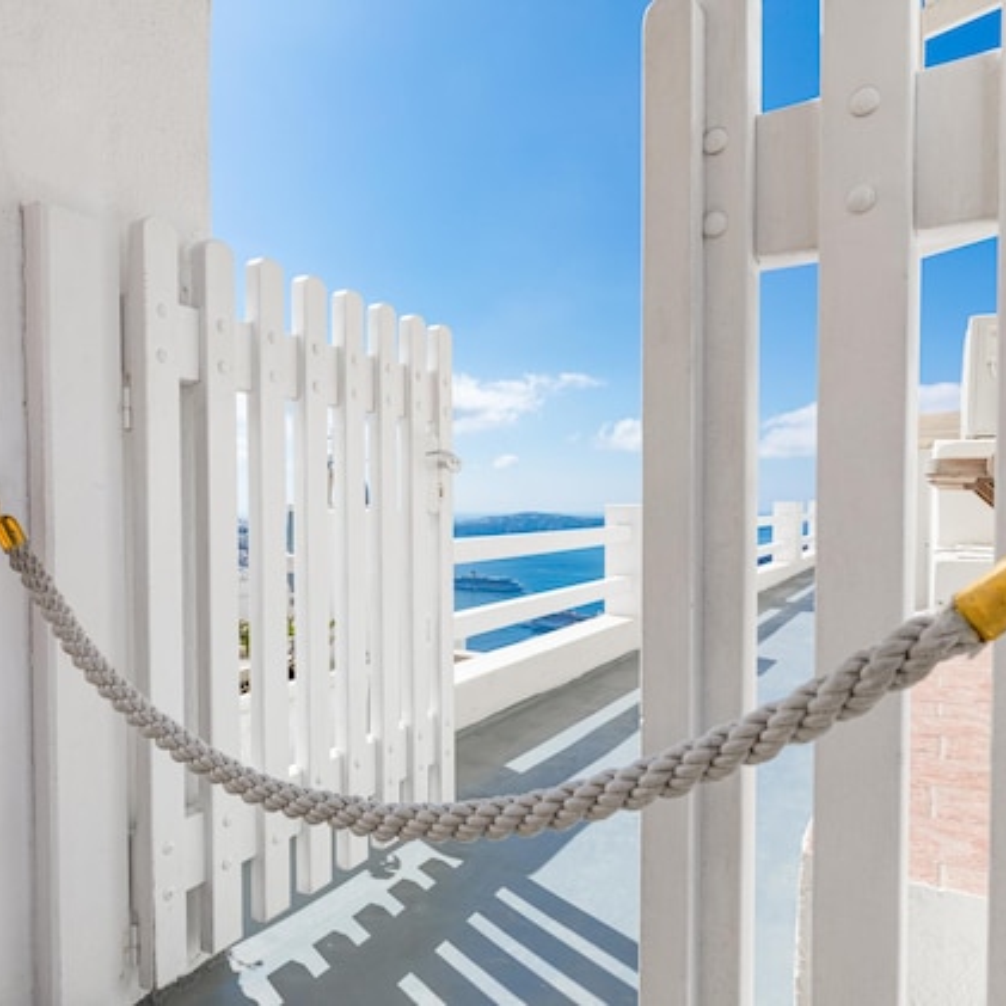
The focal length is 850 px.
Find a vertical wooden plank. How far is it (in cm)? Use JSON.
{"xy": [156, 579], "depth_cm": 126.8}
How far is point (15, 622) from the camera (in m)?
1.166
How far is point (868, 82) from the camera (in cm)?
81.7
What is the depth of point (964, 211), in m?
0.807
